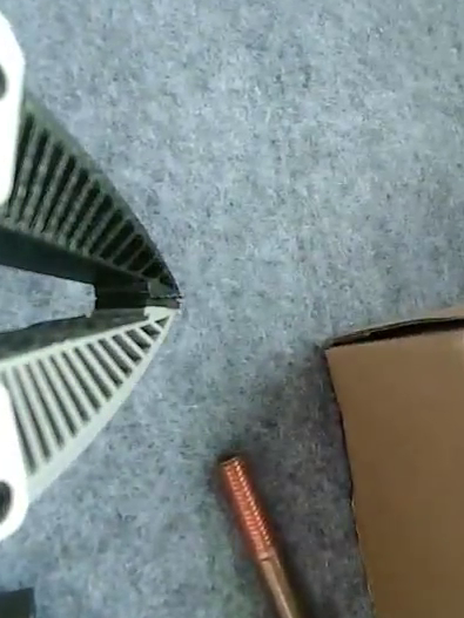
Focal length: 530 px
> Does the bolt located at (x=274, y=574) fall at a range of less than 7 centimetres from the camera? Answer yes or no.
no
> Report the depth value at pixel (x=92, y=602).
13.8 centimetres
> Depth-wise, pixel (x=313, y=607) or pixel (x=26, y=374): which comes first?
pixel (x=26, y=374)
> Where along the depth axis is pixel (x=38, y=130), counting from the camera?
8.4 centimetres
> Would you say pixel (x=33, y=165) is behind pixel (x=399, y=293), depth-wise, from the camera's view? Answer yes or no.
no
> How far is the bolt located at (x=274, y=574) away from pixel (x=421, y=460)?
5.3 centimetres
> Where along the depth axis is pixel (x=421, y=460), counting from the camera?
13.0 centimetres
